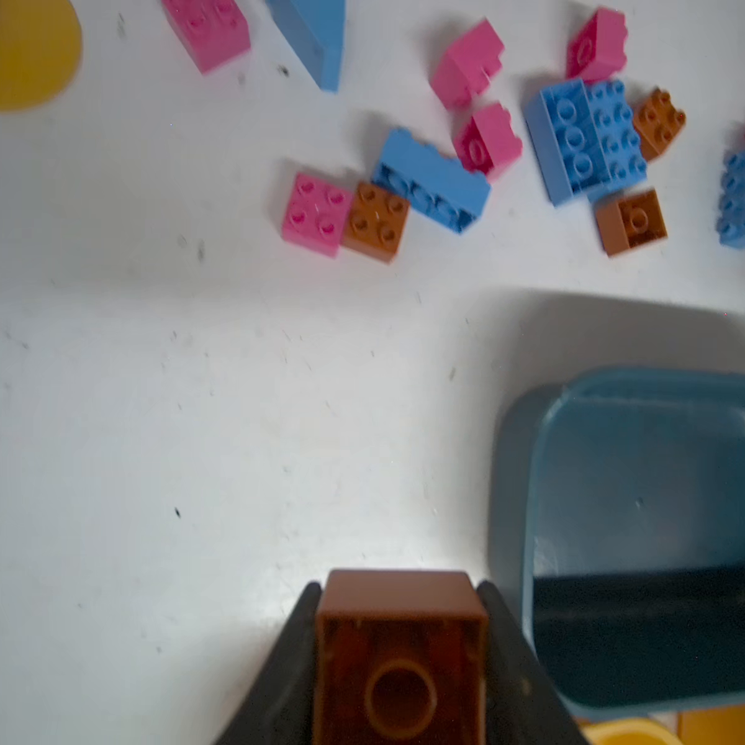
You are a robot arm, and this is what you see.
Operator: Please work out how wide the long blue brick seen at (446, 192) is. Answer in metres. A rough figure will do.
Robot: 0.03 metres.
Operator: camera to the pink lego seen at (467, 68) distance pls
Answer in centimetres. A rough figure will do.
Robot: 23 centimetres.
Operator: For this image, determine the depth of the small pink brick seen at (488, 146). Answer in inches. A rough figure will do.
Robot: 9 inches.
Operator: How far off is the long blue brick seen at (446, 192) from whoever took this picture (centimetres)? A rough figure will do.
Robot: 23 centimetres.
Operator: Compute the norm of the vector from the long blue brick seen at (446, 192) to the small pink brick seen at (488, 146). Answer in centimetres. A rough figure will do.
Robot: 4 centimetres.
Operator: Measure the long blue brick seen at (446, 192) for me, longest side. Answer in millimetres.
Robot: 62 millimetres.
